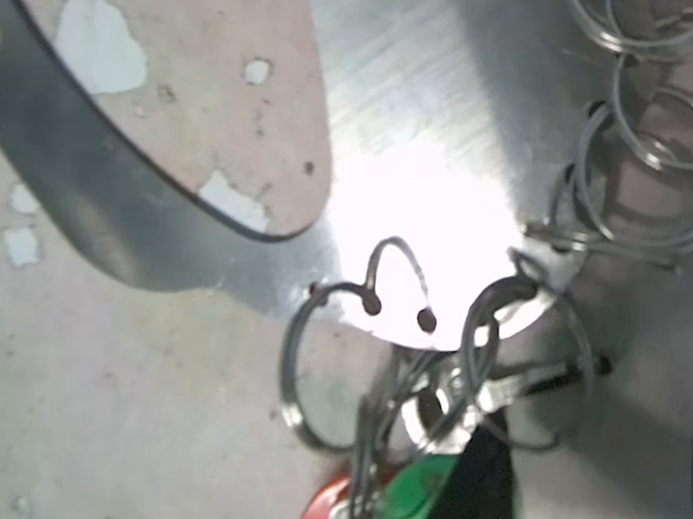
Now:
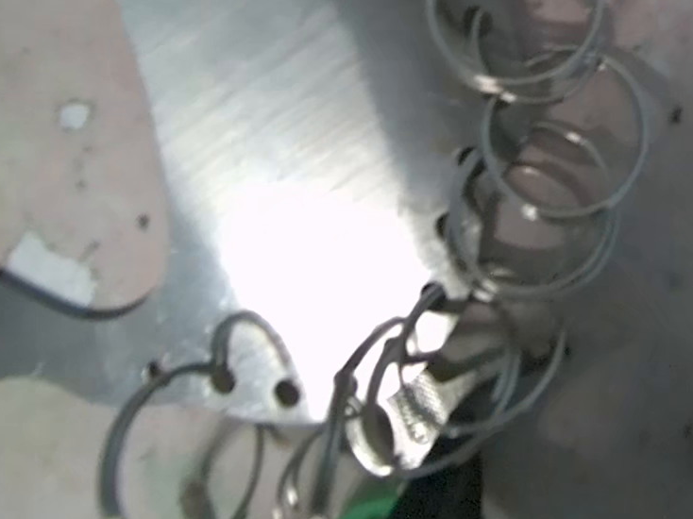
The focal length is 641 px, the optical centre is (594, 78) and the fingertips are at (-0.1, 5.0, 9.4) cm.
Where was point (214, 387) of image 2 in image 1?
[364, 308]
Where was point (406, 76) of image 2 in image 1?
[543, 33]
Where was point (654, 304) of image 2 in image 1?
out of view
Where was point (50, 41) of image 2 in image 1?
[240, 6]
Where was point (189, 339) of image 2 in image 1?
[344, 266]
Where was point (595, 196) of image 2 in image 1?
out of view
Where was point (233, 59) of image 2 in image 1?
[392, 14]
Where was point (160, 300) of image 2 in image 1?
[320, 230]
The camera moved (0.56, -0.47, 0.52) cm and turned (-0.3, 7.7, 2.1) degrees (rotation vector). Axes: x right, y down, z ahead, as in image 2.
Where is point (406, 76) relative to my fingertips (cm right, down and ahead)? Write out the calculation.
Match in image 1: (543, 33)
Lens distortion: small
With the camera's turn undone = (543, 33) rotated by (0.3, -7.7, -2.1) degrees = (453, 32)
Disparity in x = 453 - 406 = 47 px
Pixels from centre = 453 - 594 = -141 px
Depth = (focal length × move right - pixels from centre × move ahead) / disparity = (641 × 0.56 - (-141) × 0.52) / 47 = (358.96 - (-73.32)) / 47 = 432.28 / 47 = 9.2 cm
Right of the camera = (x - centre x) × depth / focal length = (406 - 594) × 9.2 / 641 = -2.7 cm
Down from the camera = (y - centre y) × depth / focal length = (76 - 78) × 9.2 / 641 = 0.0 cm
Offset = (right, down, depth) - fingertips = (-2.7, 0.0, 9.2) - (-0.1, 5.0, 9.4) = (-2.6, -5.0, -0.2) cm
Between the fingers? no
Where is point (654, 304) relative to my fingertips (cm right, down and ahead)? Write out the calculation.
Match in image 1: out of view, so can't triangulate
Depth by eye ≈ 9.6 cm
Right of the camera ≈ 0.9 cm
Down from the camera ≈ 3.1 cm
Offset = (right, down, depth) - fingertips = (0.9, 3.1, 9.6) - (-0.1, 5.0, 9.4) = (1.0, -1.9, 0.2) cm
Between the fingers? maybe
